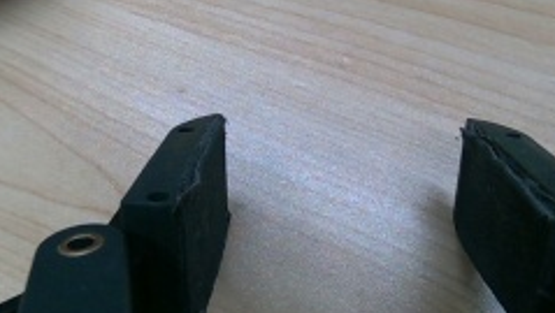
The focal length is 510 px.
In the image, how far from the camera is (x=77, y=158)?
0.116m

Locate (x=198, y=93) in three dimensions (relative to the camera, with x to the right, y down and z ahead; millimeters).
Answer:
(-19, -15, 123)

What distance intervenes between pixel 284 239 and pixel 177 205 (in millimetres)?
42

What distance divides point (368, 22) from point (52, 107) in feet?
0.269

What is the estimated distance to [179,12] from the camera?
0.445 ft

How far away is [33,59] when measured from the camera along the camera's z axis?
13.0 cm

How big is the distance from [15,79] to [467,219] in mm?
110

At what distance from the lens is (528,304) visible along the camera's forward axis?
7.0 centimetres

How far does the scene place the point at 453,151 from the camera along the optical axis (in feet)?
0.373

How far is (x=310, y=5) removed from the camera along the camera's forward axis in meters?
0.136

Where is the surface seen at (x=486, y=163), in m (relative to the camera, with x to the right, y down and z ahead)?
(0.034, 0.001, 0.080)

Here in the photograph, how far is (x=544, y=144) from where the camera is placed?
0.372 ft

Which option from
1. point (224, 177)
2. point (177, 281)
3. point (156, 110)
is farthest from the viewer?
point (156, 110)

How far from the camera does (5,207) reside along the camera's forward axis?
110mm

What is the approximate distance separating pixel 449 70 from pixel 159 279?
0.292ft

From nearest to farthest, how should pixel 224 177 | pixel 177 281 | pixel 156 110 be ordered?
pixel 177 281 < pixel 224 177 < pixel 156 110

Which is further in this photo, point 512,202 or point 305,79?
point 305,79

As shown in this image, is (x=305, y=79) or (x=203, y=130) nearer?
(x=203, y=130)

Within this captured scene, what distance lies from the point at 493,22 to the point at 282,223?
80 mm

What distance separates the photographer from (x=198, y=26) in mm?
133

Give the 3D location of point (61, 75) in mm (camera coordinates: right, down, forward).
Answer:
(-53, -20, 127)

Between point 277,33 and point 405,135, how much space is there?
4.3cm

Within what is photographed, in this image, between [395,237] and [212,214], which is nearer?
[212,214]
